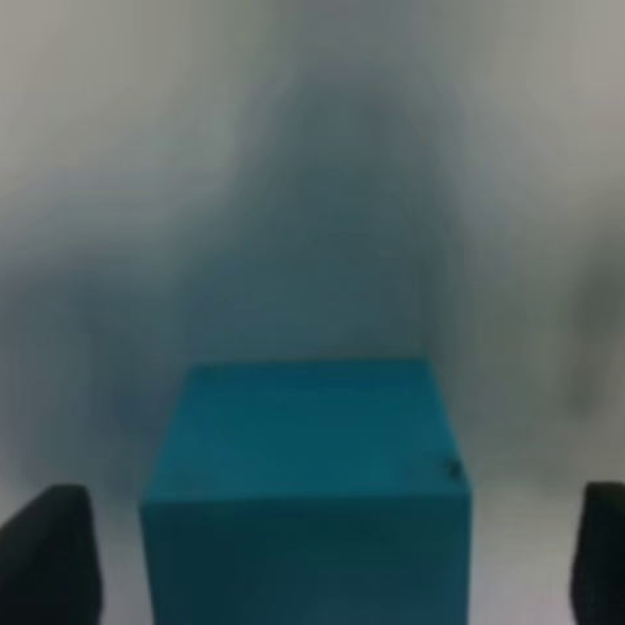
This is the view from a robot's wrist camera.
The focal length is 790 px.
**Question:** How far is it from the fingertips to the blue block in inches? Leave out the unit.
**Answer:** 1.0

